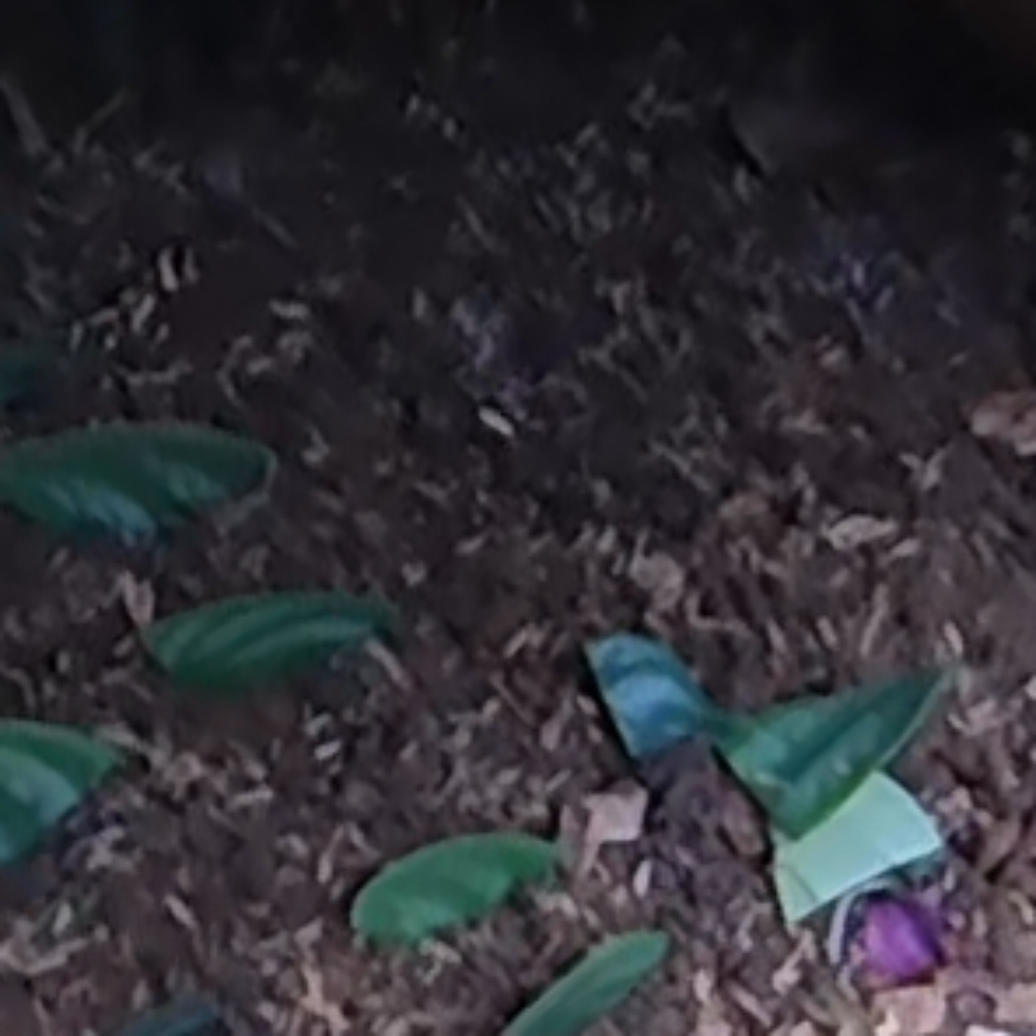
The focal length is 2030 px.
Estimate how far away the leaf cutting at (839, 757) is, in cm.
36.6
